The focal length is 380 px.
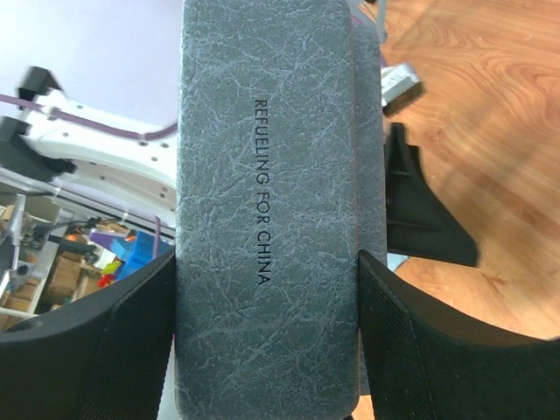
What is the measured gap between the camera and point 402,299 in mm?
92

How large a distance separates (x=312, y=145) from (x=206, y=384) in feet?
0.289

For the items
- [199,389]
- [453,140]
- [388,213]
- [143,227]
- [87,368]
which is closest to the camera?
[87,368]

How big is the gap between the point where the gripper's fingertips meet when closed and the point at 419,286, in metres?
0.289

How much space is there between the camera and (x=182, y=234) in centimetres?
13.0

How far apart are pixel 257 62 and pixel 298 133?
0.030 metres

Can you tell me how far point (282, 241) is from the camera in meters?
0.132

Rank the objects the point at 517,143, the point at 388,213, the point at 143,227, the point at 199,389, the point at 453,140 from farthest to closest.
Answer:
the point at 143,227
the point at 453,140
the point at 517,143
the point at 388,213
the point at 199,389

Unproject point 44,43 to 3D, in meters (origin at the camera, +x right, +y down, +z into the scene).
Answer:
(-0.443, -0.313, 0.706)

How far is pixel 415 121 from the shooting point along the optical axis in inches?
19.23

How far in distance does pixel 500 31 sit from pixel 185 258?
47.2 centimetres

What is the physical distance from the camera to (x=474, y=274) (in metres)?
0.347

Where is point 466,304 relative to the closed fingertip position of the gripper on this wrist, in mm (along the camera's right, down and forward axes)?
(175, 68, 192)

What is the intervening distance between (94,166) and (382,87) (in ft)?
1.163

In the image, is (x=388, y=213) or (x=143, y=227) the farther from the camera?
(x=143, y=227)

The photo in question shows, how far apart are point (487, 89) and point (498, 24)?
0.294ft

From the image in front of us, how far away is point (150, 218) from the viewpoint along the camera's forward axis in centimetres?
89.8

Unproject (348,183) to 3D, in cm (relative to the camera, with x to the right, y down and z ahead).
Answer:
(2.5, -0.9, 13.4)

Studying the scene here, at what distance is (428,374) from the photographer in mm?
70

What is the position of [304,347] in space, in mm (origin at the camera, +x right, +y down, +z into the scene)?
(9, 47, 129)

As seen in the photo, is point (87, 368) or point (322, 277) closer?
point (87, 368)

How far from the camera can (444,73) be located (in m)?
0.477

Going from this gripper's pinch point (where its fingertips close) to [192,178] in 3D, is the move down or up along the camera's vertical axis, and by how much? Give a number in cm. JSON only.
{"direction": "up", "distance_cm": 2.9}

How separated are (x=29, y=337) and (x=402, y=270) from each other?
39.7 centimetres

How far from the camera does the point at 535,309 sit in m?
0.295

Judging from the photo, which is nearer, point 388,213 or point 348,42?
point 348,42

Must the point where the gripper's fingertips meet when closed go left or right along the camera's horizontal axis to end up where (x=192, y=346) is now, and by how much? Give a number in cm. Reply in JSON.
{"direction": "left", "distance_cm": 2.5}
